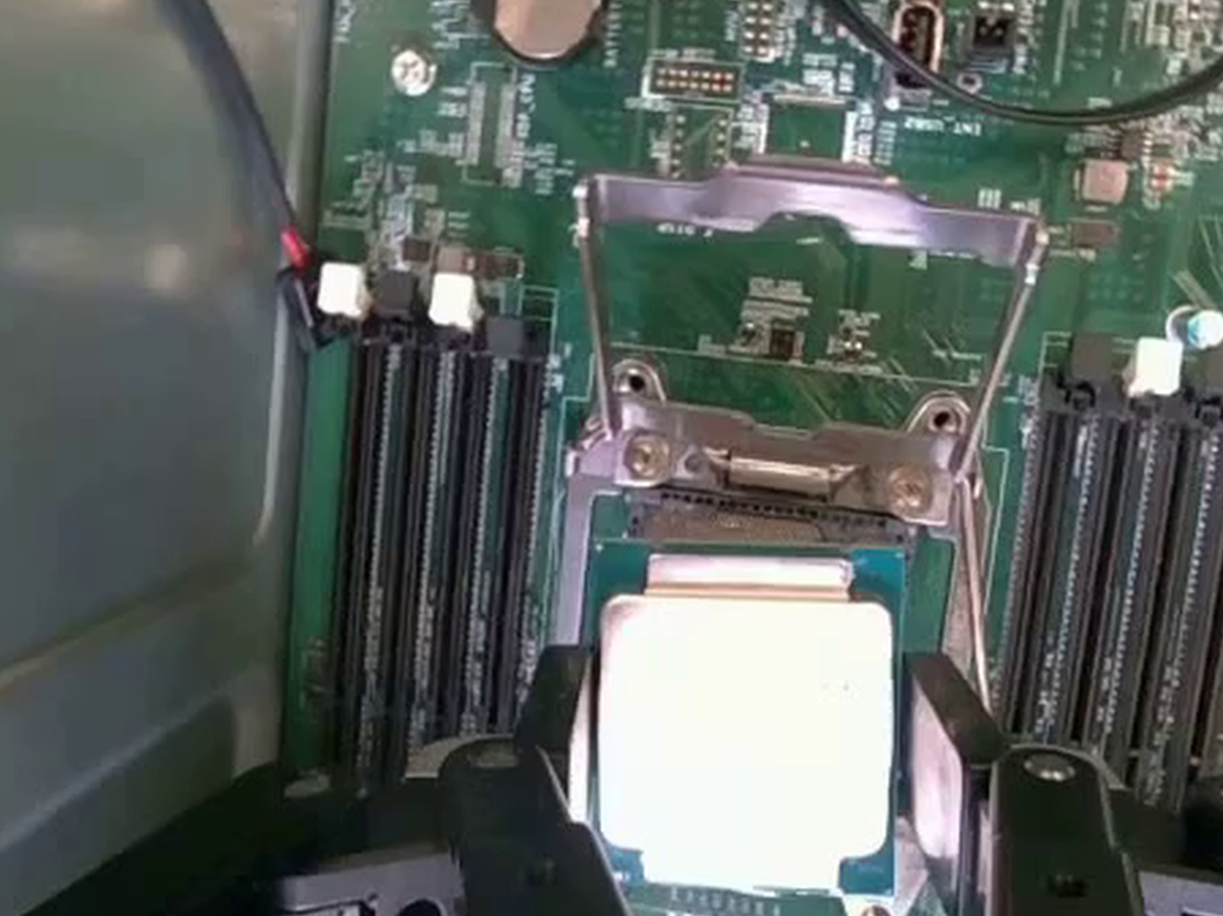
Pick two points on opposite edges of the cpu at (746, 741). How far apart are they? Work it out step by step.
Physical size: about 3.9 cm
Opposite edges: (744, 888), (749, 598)
Size in the image = sqrt((749 - 744)^2 + (888 - 598)^2) = 290 px
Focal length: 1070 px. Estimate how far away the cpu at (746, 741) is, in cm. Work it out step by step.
Depth = focal length * physical size / size in the image = 1070 * 3.9 / 290 = 14.4 cm
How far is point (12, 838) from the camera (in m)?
0.14
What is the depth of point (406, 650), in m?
0.20
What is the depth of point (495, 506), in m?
0.20
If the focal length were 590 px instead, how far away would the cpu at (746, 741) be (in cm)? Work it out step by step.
Depth = focal length * physical size / size in the image = 590 * 3.9 / 290 = 7.9 cm
